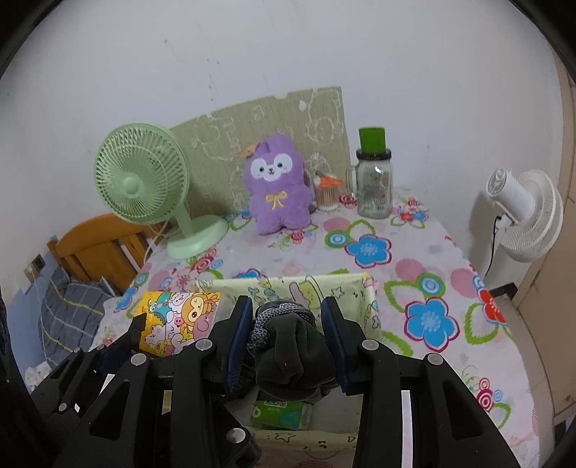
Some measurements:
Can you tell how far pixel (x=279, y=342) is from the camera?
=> 8.6 centimetres.
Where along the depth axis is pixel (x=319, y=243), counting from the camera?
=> 41.4 centimetres.
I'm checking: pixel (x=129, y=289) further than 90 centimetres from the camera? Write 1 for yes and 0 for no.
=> 0
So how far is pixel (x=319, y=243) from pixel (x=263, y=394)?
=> 28.9 centimetres.
